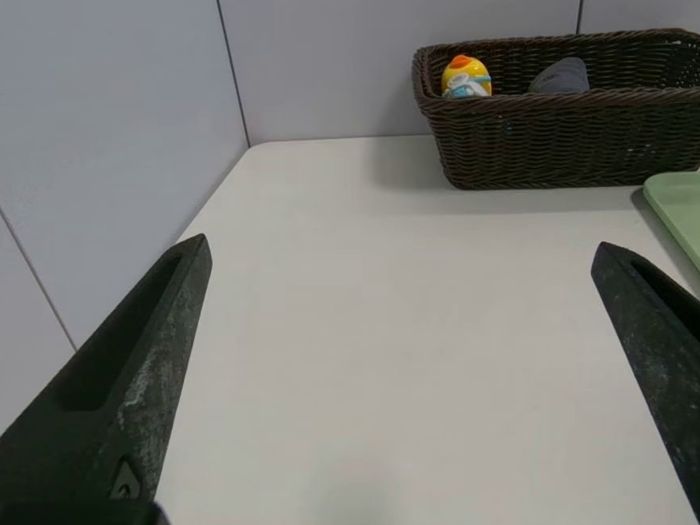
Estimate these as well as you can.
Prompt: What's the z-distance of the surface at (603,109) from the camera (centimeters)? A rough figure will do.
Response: 42 cm

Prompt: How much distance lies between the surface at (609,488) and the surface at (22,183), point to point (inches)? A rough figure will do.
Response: 14 in

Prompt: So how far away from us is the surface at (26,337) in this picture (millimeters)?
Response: 308 mm

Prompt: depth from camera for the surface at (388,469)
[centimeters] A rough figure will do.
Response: 26 cm

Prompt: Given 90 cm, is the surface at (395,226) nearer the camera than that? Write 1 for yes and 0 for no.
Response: 1

